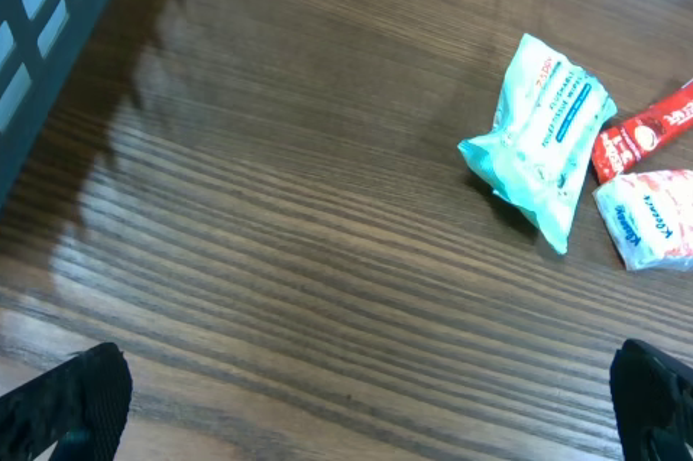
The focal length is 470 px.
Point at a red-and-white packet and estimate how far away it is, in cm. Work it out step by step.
Position in the image: (627, 142)
Edge pixels: (646, 110), (665, 142)
Apparent span = sqrt((665 - 646)**2 + (142 - 110)**2) = 37 px
Physical span ~ 2.6 cm
Depth = focal length * physical span / apparent span = 470 * 2.6 / 37 = 33.0 cm
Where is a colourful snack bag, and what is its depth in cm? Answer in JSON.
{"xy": [531, 156], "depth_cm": 25.8}
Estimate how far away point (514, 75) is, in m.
0.282
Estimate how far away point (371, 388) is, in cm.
22.0
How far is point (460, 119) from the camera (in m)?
0.298
